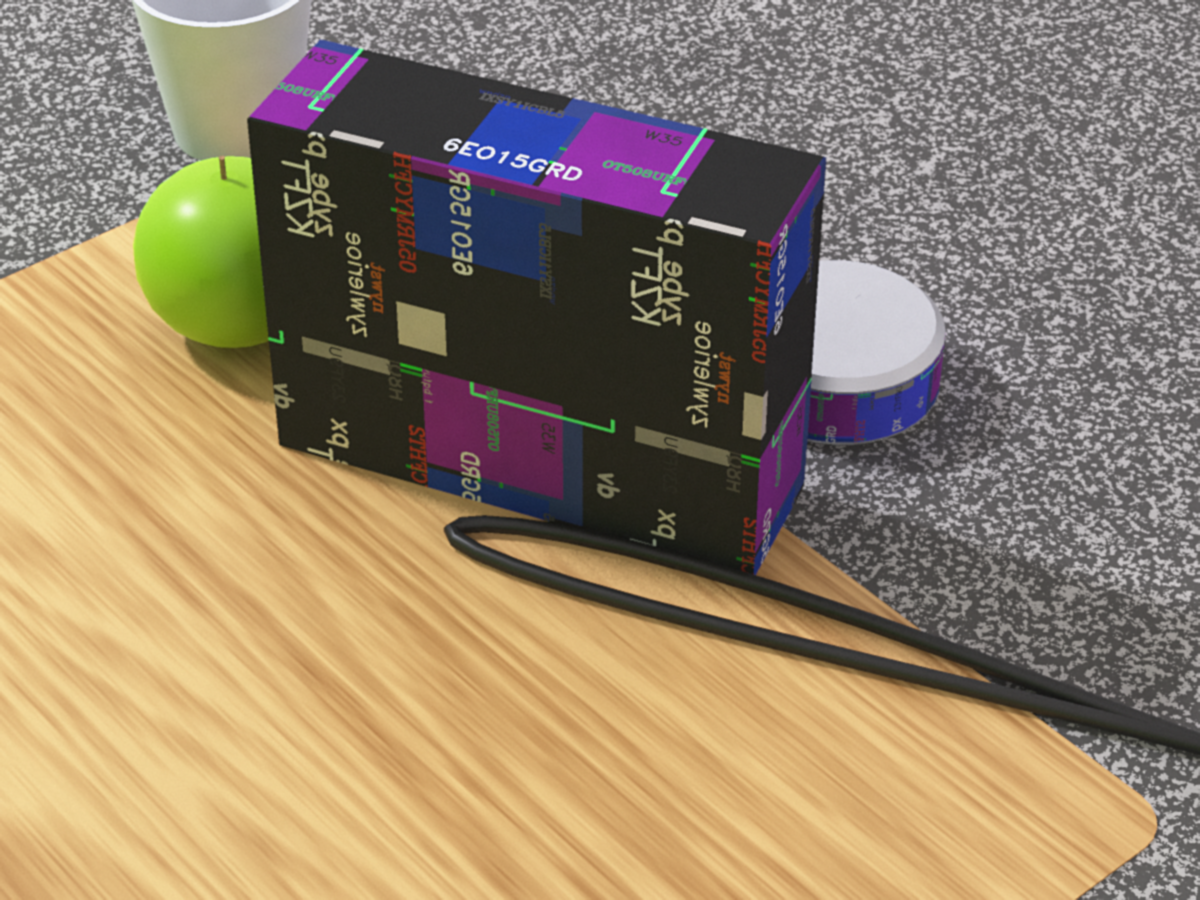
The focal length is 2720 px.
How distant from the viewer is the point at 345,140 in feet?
3.189

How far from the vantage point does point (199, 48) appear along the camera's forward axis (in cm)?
118.4

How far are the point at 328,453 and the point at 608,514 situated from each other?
0.120m

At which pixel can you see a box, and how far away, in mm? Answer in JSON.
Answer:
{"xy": [539, 300], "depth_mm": 982}

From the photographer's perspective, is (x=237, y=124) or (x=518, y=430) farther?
(x=237, y=124)

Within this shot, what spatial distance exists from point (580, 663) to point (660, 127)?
19.7 centimetres

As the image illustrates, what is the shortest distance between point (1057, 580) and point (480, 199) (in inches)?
10.39

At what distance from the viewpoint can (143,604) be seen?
101.7 centimetres

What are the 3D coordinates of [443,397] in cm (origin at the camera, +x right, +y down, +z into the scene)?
(-5.9, -2.0, 103.2)

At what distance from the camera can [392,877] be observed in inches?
36.08

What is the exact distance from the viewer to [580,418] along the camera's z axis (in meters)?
1.010

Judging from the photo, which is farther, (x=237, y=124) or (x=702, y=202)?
(x=237, y=124)

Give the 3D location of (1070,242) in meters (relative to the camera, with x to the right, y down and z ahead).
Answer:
(0.206, -0.091, 1.192)

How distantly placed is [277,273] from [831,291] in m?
0.231

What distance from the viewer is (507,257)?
38.40 inches

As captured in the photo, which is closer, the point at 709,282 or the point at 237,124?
the point at 709,282

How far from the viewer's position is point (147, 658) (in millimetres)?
995

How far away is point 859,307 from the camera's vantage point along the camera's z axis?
43.28 inches
